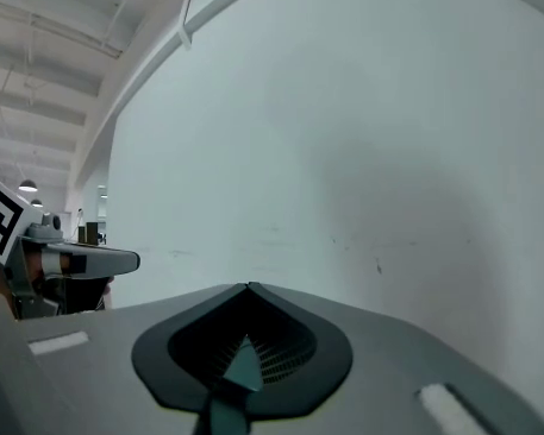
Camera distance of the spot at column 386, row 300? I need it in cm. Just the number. 29.1
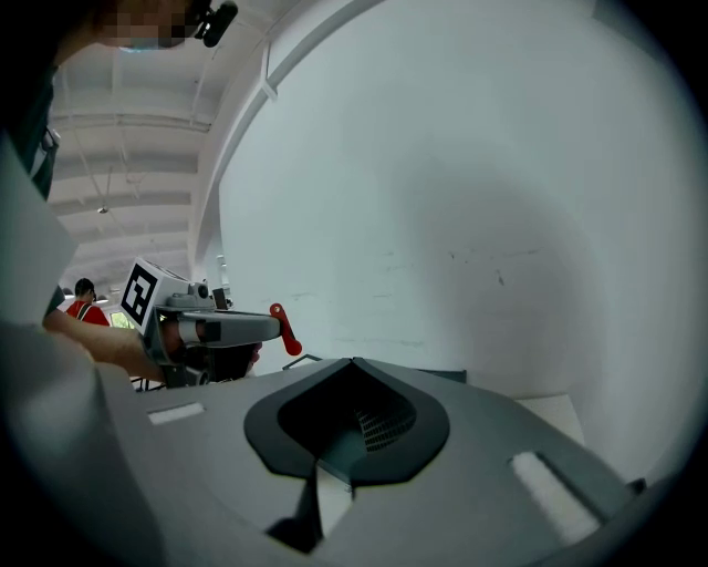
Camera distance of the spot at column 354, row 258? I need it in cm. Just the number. 40.5
